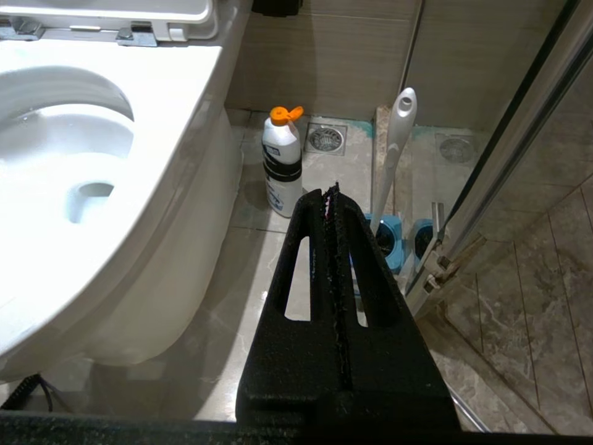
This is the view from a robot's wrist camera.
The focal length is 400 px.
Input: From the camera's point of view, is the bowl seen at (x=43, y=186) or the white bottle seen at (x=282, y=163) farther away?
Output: white bottle
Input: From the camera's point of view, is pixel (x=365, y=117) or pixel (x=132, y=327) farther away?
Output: pixel (x=365, y=117)
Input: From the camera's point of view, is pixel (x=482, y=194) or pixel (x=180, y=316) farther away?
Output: pixel (x=180, y=316)
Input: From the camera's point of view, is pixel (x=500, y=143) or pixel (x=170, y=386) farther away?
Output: pixel (x=170, y=386)
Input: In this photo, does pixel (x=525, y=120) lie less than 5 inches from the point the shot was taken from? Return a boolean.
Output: false
